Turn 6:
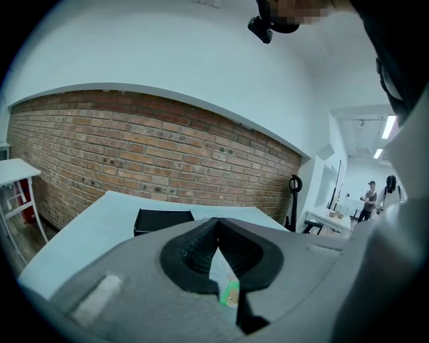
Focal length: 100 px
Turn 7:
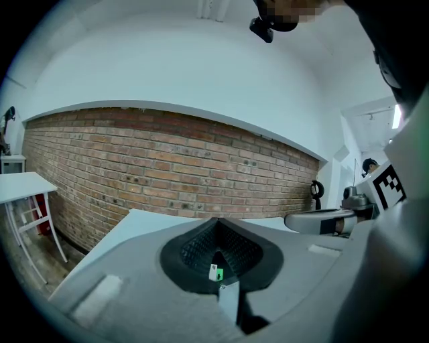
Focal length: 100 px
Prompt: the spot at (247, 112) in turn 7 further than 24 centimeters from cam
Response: yes

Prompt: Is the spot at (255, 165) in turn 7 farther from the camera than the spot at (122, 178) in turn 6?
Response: yes

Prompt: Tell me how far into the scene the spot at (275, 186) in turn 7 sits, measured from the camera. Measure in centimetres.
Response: approximately 78.1 centimeters

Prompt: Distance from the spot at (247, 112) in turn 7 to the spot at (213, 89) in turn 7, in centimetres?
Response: approximately 24.6 centimeters

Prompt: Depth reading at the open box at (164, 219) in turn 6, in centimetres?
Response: approximately 37.0 centimeters

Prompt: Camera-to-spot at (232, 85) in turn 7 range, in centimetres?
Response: approximately 52.1 centimeters

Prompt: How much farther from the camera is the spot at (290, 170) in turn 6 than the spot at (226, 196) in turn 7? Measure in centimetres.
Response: 33.6 centimeters

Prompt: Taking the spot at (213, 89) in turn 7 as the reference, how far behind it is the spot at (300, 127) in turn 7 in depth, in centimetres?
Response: approximately 17.8 centimeters

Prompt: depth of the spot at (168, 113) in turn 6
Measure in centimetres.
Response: approximately 55.3 centimeters

